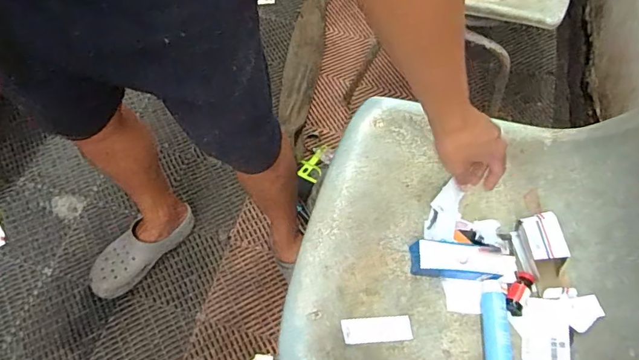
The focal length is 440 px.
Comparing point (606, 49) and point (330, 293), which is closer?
point (330, 293)

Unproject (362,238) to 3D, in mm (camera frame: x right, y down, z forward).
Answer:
(60, 82, 614)

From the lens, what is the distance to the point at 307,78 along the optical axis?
139.7 centimetres

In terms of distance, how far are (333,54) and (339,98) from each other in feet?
0.649

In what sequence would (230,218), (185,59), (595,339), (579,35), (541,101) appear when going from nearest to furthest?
(185,59) → (595,339) → (230,218) → (541,101) → (579,35)

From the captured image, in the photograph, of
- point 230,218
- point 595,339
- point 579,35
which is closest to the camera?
point 595,339

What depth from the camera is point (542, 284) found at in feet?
2.004

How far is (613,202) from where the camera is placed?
60.4cm

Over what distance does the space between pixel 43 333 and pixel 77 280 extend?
0.437 feet

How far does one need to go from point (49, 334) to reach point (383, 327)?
0.858 meters

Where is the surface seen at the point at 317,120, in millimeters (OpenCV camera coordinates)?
(-6, -178, 1323)

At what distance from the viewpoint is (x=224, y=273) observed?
43.53 inches

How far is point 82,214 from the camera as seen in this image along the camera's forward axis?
3.834 feet

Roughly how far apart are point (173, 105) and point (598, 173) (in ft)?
1.951

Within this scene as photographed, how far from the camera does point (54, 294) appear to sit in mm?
1068

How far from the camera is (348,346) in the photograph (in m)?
0.546

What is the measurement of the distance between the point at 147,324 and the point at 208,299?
0.485 feet

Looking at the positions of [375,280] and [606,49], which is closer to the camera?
[375,280]

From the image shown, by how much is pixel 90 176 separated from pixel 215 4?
2.949 feet

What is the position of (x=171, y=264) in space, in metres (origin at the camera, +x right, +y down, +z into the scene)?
(-0.370, 0.211, 1.110)

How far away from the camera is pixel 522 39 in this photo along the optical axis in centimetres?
158.3

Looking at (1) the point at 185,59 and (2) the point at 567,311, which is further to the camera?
(2) the point at 567,311

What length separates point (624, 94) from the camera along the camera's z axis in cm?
126.9
